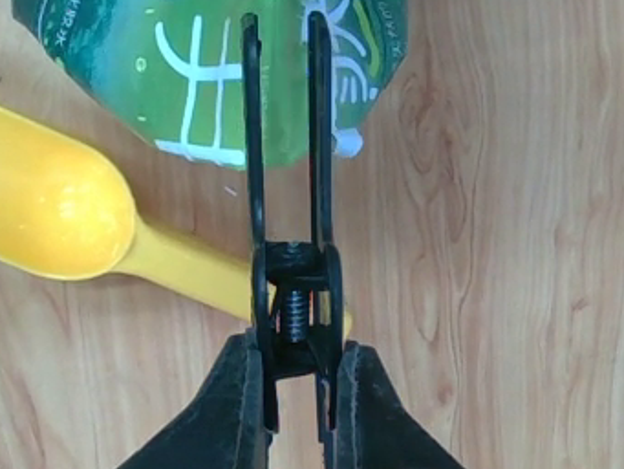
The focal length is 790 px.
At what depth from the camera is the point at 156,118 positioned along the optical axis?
0.656ft

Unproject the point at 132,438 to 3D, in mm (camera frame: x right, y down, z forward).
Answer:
(-88, 100, 379)

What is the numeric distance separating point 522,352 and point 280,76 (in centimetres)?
27.5

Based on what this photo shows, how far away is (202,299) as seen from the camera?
0.341 meters

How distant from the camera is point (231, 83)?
0.606ft

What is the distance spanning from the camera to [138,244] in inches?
12.58

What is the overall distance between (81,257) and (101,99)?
120mm

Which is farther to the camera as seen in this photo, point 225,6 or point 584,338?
point 584,338

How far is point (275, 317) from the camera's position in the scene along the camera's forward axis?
5.41 inches

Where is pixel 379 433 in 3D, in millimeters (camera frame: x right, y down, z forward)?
(8, 25, 97)

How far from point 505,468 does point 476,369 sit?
6.1 cm

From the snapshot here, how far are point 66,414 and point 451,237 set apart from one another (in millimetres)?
205

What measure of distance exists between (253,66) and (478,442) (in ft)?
1.044

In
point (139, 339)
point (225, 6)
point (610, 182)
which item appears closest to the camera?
point (225, 6)

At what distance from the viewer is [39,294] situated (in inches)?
14.13

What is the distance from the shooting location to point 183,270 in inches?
13.04

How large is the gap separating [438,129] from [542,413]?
162 mm

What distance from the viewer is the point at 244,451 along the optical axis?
0.092 m

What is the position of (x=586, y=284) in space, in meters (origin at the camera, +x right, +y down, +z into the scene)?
(0.141, 0.026, 0.406)

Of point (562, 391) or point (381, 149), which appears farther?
point (562, 391)

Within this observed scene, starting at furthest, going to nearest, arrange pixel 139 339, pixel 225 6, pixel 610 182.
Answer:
pixel 610 182 → pixel 139 339 → pixel 225 6

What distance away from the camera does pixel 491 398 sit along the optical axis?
408mm

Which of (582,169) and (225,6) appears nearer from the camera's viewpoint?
(225,6)
